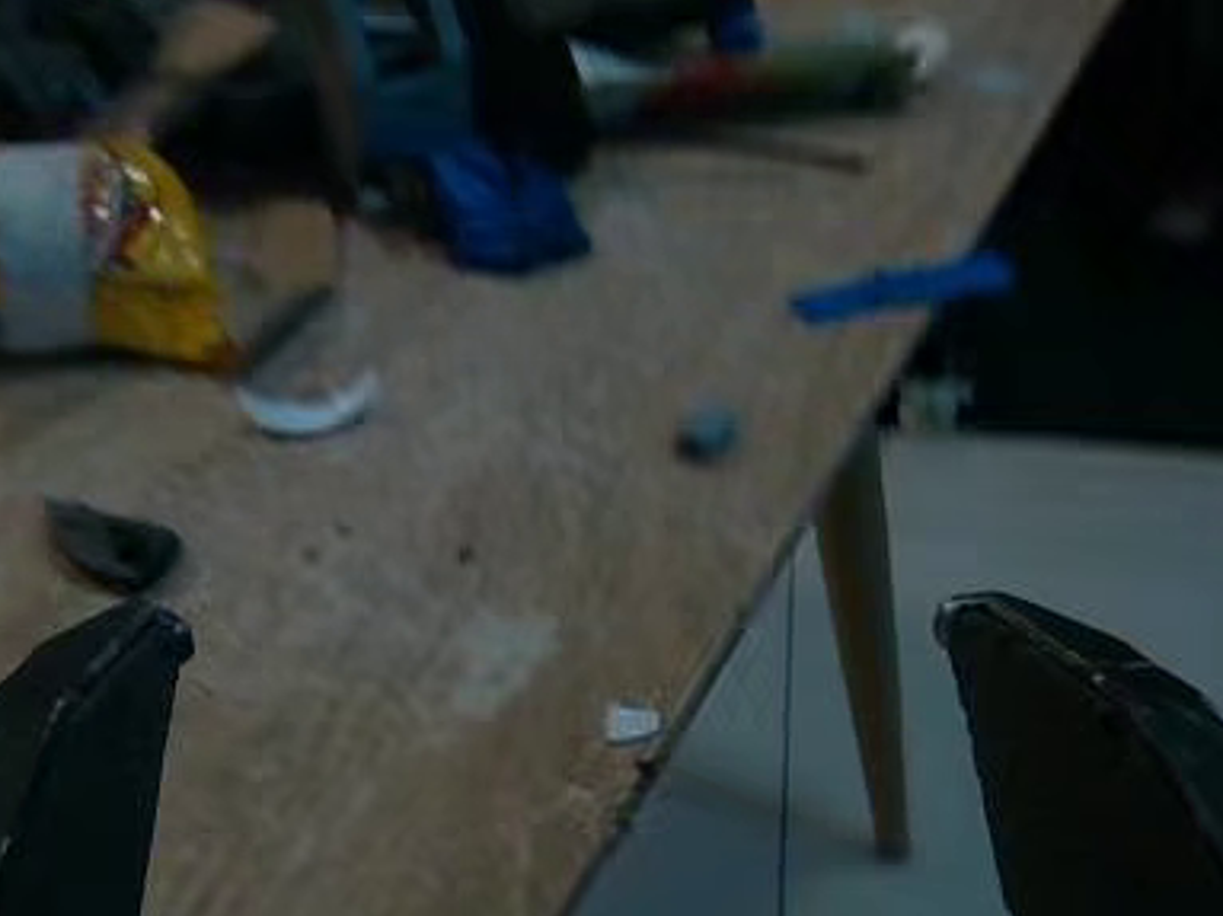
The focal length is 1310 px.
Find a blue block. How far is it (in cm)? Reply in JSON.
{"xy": [499, 212], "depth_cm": 42.6}
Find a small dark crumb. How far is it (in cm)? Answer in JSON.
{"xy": [113, 547], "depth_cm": 31.3}
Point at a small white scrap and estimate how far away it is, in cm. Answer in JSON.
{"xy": [304, 397], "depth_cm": 37.6}
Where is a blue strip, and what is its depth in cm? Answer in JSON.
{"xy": [902, 288], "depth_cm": 40.0}
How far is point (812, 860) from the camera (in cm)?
103.6
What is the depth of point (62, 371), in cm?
39.6
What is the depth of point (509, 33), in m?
0.459
